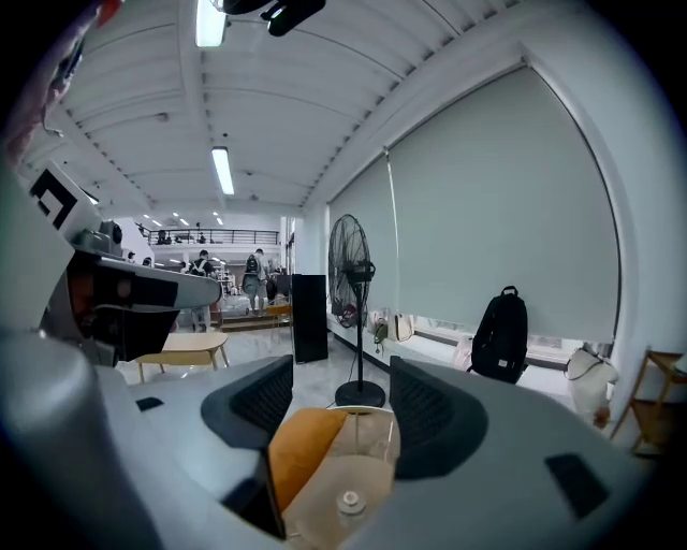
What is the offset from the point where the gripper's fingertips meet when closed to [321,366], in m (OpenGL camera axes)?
(-0.221, -0.902, -1.489)

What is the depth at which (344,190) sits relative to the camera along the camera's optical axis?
2.46m

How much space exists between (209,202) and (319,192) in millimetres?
2395

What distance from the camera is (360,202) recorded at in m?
2.08

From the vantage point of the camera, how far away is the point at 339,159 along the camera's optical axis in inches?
79.10

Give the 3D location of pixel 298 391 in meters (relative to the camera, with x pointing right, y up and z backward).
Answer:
(-0.367, -0.955, -1.169)

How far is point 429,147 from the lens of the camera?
110.8cm

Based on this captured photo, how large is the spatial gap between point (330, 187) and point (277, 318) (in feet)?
8.74

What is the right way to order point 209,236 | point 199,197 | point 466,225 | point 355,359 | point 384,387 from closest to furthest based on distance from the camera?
point 466,225 → point 384,387 → point 355,359 → point 199,197 → point 209,236

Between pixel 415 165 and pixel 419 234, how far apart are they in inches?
26.45

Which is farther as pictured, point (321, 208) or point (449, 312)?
point (321, 208)

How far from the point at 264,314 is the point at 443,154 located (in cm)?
368.6

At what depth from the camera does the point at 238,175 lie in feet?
7.08

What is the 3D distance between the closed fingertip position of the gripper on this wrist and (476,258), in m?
1.21

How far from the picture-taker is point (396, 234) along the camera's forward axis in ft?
5.08

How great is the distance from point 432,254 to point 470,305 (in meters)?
0.50

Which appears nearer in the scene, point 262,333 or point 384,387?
point 384,387

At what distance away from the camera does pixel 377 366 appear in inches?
60.86

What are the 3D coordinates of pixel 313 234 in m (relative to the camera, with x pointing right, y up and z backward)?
(-0.572, 0.841, -3.115)

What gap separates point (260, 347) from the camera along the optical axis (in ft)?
6.62

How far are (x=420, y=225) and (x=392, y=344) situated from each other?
1.08 metres

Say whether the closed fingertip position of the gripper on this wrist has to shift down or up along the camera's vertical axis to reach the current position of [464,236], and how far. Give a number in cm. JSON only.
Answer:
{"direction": "up", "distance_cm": 33.8}

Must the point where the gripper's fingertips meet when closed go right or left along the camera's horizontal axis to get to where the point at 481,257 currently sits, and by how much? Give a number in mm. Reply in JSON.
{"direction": "right", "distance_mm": 916}

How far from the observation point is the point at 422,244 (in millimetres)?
1293

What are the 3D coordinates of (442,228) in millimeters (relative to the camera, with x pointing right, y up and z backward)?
(773, 380, -1114)

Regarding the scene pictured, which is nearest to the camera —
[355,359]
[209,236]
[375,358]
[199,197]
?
[375,358]
